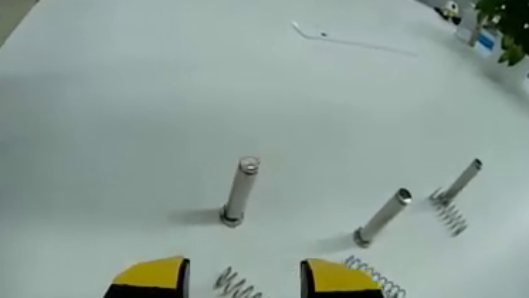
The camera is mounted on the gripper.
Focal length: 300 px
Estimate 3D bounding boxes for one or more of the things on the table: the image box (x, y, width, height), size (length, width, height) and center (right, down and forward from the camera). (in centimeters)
metal pin: [220, 156, 40, 71], [1.3, 1.1, 6.0], [-1.7, 3.0, 18.3] cm
metal pin: [353, 189, 58, 58], [1.3, 0.9, 5.8], [8.1, 5.2, 19.6] cm

